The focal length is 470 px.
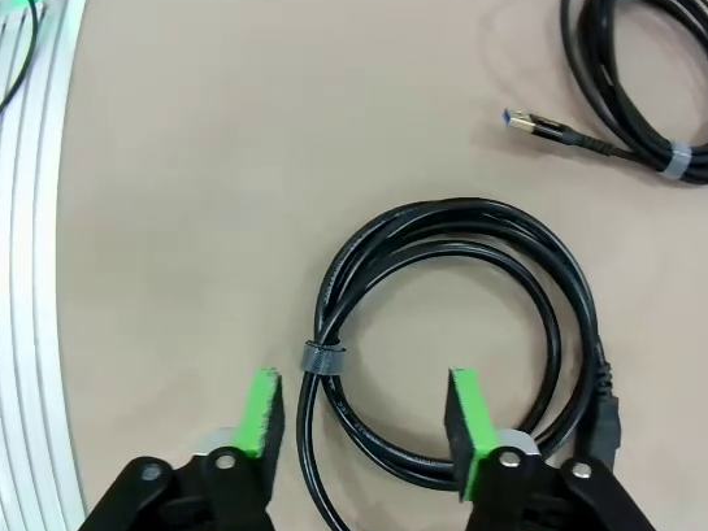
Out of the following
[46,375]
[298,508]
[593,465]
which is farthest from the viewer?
[46,375]

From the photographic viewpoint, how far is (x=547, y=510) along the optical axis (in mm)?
93

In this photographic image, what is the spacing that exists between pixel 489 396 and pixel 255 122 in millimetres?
166

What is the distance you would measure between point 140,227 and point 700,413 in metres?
0.309

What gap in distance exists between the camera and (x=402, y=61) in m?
0.209

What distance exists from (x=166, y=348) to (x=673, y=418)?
26.1 cm

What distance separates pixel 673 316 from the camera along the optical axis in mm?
201

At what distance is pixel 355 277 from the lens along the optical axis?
7.60 inches

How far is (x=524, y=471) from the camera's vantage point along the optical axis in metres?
0.097

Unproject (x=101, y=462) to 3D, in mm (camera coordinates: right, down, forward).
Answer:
(-129, 100, 200)

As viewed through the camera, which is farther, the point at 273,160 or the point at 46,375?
the point at 46,375

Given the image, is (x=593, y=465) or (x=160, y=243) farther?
(x=160, y=243)

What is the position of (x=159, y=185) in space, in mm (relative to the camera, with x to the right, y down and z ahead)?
(-92, -39, 207)

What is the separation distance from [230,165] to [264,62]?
0.054 m

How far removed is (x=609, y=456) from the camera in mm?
185

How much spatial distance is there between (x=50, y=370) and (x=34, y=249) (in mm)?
110

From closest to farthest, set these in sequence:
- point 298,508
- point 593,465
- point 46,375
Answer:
point 593,465, point 298,508, point 46,375

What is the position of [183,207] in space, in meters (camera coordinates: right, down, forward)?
(-0.079, -0.028, 0.206)

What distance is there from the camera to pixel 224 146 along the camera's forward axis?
0.208 meters

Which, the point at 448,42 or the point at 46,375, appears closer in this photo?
the point at 448,42

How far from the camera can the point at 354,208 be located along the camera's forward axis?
20.5cm

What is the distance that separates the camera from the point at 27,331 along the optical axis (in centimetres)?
35.1

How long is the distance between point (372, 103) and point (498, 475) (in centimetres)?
16.8
